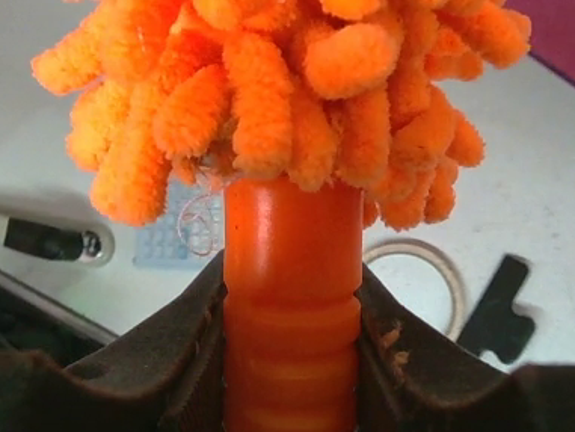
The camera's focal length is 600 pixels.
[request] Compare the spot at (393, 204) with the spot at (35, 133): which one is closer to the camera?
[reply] the spot at (393, 204)
